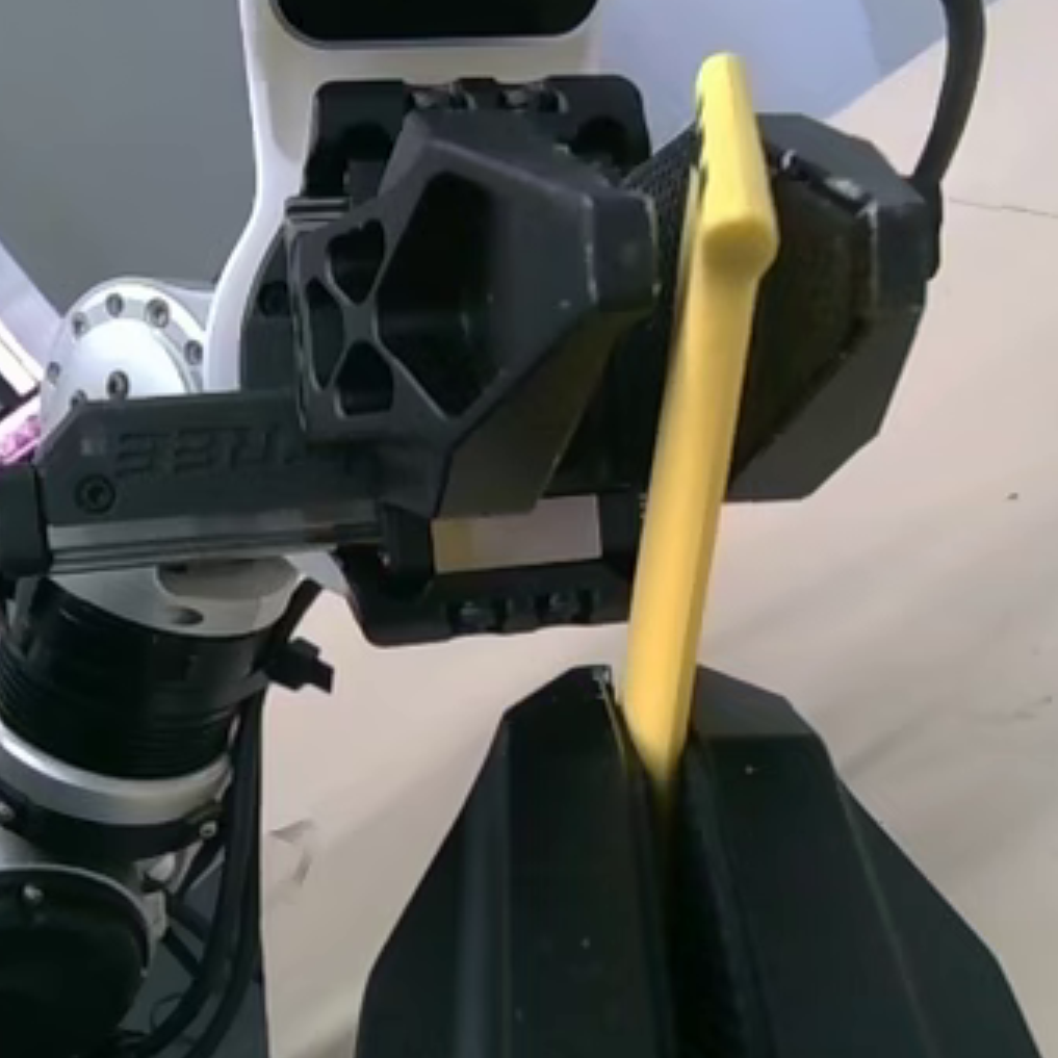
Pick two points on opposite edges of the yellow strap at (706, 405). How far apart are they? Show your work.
Actual size ~ 4.5 cm
Edges: (658, 790), (746, 87)
Apparent size = sqrt((746 - 658)**2 + (790 - 87)**2) = 708 px
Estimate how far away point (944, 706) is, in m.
0.311
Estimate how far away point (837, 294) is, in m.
0.081
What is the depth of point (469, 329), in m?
0.099
